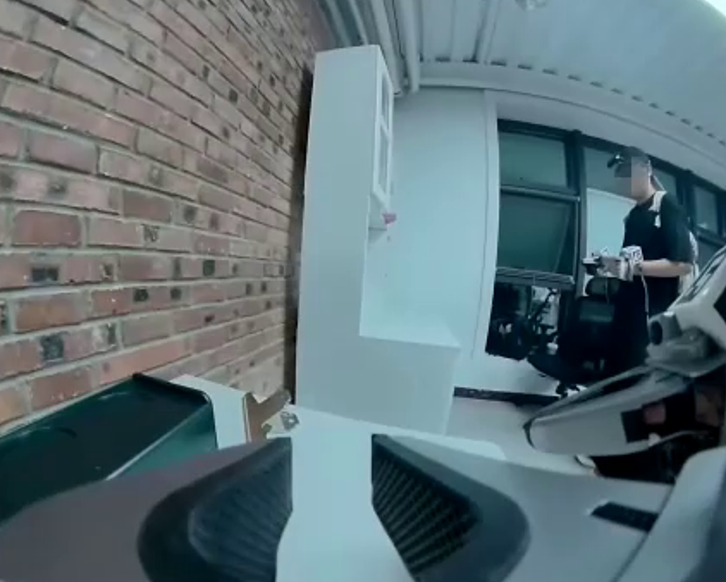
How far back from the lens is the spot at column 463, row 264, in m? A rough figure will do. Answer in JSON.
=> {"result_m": 2.09}
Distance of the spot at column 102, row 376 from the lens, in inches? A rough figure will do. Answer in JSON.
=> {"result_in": 12}
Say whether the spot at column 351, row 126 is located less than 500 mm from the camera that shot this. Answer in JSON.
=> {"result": false}
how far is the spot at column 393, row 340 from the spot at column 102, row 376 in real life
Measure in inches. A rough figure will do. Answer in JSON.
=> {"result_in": 32}
